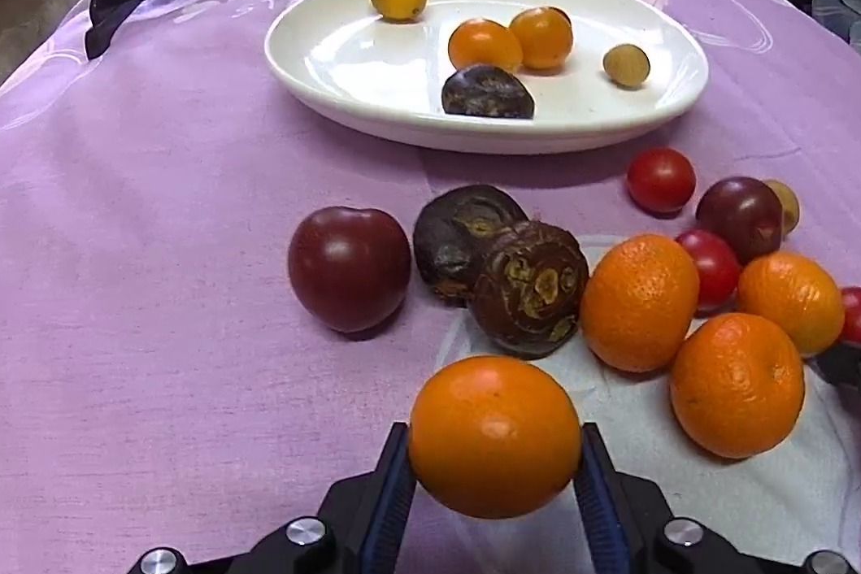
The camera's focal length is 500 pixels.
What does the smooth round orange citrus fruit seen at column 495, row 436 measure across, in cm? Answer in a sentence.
A gripper closing on the smooth round orange citrus fruit seen at column 495, row 436 needs an opening of about 3.7 cm.
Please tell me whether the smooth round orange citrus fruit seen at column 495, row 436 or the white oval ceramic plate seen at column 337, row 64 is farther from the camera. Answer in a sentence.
Comparing the white oval ceramic plate seen at column 337, row 64 and the smooth round orange citrus fruit seen at column 495, row 436, the more distant object is the white oval ceramic plate.
